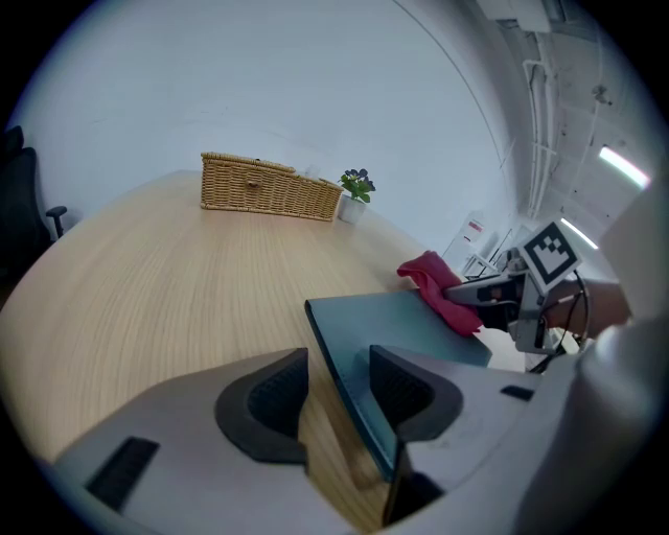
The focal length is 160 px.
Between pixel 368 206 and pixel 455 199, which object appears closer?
pixel 368 206

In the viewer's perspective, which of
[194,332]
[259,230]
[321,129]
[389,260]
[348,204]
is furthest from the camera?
[321,129]

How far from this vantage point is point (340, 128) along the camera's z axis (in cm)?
66.5

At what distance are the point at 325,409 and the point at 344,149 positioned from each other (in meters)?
0.999

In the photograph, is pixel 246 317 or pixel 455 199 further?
pixel 455 199

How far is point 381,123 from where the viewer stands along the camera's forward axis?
2.314 feet

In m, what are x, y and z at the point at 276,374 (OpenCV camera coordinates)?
(-0.028, 0.051, 0.063)

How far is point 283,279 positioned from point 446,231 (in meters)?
1.940

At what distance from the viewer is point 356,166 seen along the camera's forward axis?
83.0 cm

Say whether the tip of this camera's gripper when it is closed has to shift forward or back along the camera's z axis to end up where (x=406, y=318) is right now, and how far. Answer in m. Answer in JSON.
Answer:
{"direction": "forward", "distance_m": 0.061}

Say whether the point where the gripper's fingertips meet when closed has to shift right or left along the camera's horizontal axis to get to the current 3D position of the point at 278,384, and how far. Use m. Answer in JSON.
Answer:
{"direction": "left", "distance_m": 0.036}

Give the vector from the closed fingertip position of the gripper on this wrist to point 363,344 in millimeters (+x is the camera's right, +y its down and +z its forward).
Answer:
(16, 12, 14)

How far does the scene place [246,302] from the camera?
0.425 ft

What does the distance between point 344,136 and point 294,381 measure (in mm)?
994

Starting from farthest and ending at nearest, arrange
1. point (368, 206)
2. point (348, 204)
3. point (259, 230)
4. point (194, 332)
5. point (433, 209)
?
point (433, 209), point (368, 206), point (348, 204), point (259, 230), point (194, 332)

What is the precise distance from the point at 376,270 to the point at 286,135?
2.578 ft

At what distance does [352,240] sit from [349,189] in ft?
0.513

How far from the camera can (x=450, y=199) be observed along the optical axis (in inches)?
49.91

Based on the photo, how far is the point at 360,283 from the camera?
21.6 cm

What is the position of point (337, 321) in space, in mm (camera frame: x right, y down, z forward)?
(2, 49, 136)

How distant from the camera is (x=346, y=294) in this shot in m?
0.188

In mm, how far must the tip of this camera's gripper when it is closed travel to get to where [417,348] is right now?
71

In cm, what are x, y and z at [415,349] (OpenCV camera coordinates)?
(7.2, 7.4, 12.2)

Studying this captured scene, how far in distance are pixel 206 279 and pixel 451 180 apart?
176.7cm

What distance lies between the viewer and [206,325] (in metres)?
0.097

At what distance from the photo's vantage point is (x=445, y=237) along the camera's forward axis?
1.587 metres
